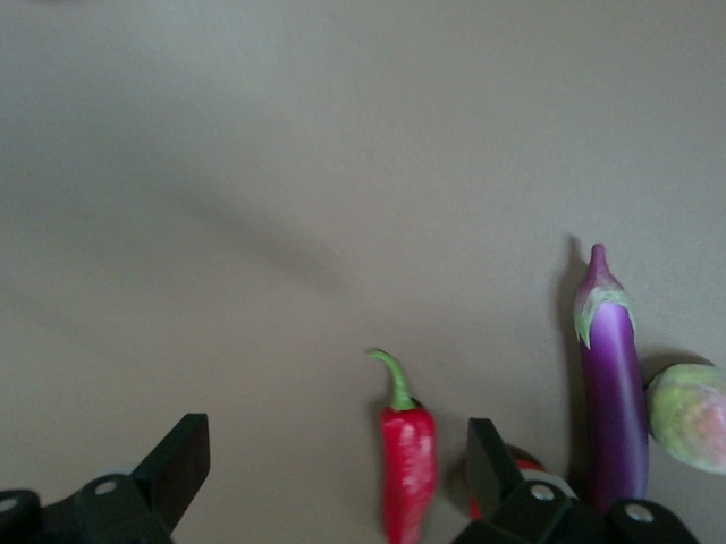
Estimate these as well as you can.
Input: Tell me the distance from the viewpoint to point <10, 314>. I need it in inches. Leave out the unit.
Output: 13.8
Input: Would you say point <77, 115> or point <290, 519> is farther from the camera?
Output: point <290, 519>
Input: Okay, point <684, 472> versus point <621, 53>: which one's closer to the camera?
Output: point <621, 53>
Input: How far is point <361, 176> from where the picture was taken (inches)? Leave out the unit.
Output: 12.5
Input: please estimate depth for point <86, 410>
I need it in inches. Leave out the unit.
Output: 14.3
